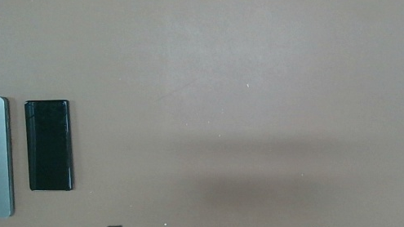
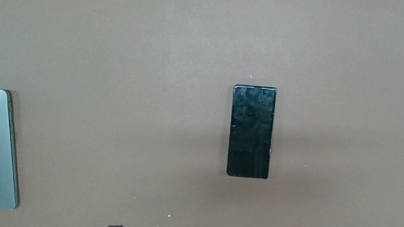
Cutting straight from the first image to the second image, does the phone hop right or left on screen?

right

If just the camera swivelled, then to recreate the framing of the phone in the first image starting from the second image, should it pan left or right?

right

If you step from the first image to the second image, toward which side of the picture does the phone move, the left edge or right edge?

right edge

